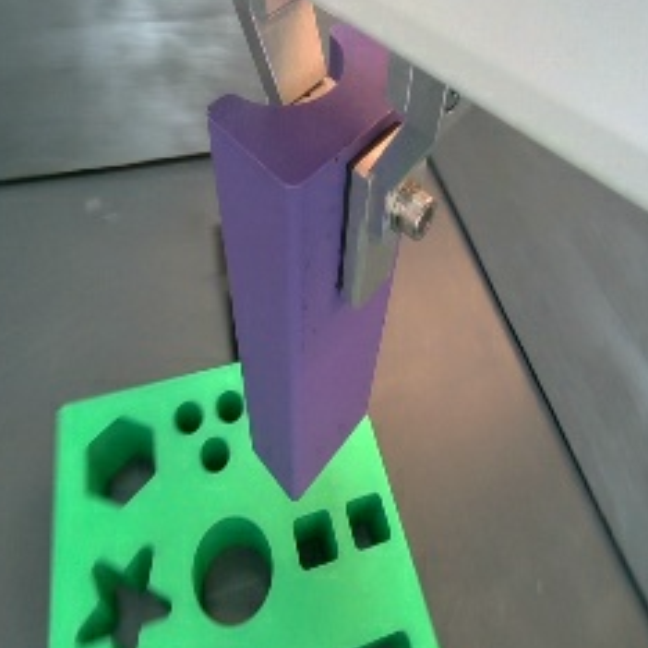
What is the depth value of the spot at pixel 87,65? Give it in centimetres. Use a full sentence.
In camera coordinates, the spot at pixel 87,65 has a depth of 49.1 cm.

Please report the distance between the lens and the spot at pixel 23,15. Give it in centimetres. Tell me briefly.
The spot at pixel 23,15 sits 47.8 cm from the camera.

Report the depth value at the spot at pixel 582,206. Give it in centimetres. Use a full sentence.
Seen from the camera, the spot at pixel 582,206 lies at a depth of 44.0 cm.

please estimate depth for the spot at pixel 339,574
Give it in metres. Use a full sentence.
From the lens, the spot at pixel 339,574 is about 0.283 m away.

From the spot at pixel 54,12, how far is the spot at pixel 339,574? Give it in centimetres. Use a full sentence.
The straight-line distance between the spot at pixel 54,12 and the spot at pixel 339,574 is 54.1 cm.

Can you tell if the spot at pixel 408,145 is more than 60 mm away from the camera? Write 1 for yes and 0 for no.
1

